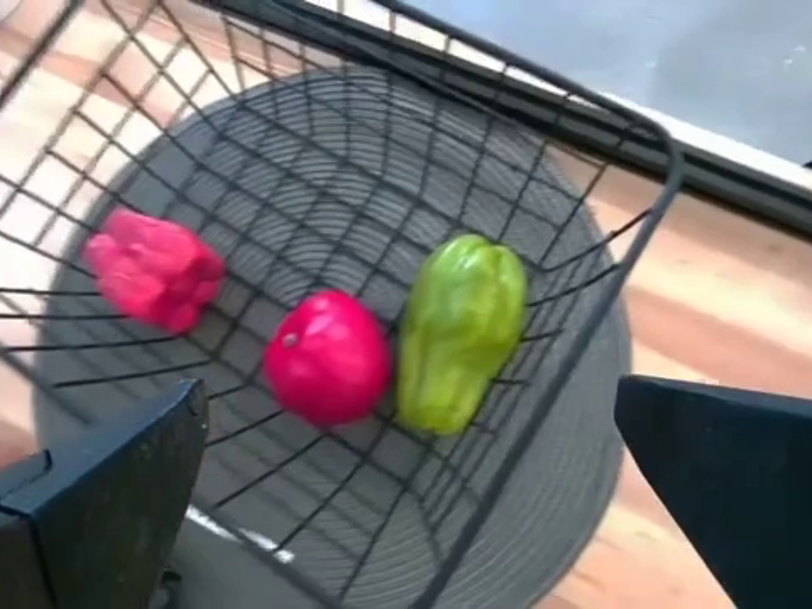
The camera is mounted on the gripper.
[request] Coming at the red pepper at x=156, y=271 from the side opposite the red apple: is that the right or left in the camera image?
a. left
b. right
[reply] a.
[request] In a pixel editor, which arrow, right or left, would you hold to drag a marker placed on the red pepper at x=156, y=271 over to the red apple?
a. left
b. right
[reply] b.
